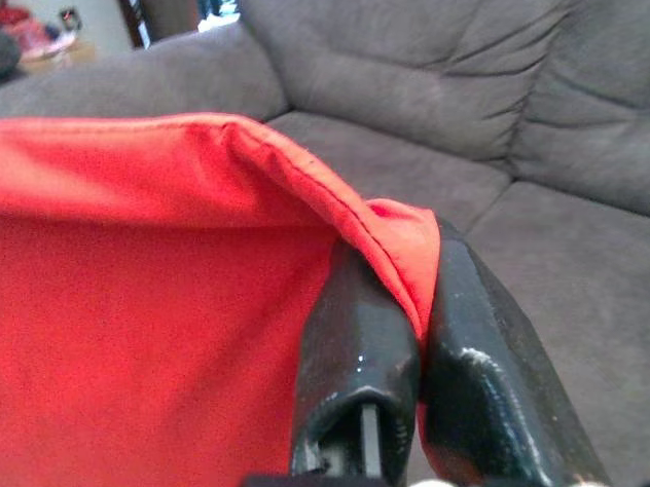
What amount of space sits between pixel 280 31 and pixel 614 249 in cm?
69.8

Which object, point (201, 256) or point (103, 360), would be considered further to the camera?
point (103, 360)

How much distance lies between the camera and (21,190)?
0.089 m

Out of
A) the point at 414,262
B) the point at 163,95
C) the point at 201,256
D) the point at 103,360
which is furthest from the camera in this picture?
the point at 163,95

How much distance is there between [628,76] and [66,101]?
2.653ft

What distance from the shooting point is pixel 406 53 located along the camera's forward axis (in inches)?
27.66

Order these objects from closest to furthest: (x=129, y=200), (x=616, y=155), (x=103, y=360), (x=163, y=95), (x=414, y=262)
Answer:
1. (x=414, y=262)
2. (x=129, y=200)
3. (x=103, y=360)
4. (x=616, y=155)
5. (x=163, y=95)

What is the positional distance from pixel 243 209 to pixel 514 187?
65.0 cm

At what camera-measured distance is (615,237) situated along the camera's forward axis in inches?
20.65

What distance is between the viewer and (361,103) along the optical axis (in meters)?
0.772

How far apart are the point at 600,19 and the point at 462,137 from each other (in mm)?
233

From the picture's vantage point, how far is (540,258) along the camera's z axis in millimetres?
496

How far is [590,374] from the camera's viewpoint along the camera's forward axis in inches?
15.04

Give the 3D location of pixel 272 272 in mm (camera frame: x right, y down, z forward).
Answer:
(-13, 7, 99)

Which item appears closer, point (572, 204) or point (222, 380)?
point (222, 380)

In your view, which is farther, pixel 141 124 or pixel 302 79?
pixel 302 79

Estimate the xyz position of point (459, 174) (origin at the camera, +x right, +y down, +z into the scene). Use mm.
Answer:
(213, -110, 656)

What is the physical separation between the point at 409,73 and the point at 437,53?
55 mm

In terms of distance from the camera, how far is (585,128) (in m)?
0.590

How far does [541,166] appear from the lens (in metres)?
0.639

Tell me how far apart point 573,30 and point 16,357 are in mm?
714

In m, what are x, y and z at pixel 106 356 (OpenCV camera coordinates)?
(-0.070, 0.036, 0.132)

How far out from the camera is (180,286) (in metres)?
0.116
